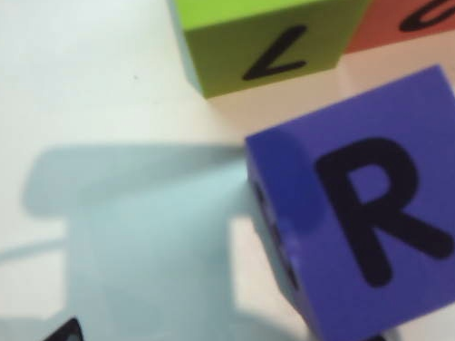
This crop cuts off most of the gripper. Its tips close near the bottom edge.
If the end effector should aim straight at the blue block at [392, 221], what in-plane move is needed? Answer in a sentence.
Move 0.039 metres to the right and 0.025 metres up to align with the blue block at [392, 221].

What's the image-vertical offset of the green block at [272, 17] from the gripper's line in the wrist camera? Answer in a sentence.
Jog 0.063 metres up.

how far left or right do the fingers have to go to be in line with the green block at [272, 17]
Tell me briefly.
Estimate: 0.012 metres to the right.

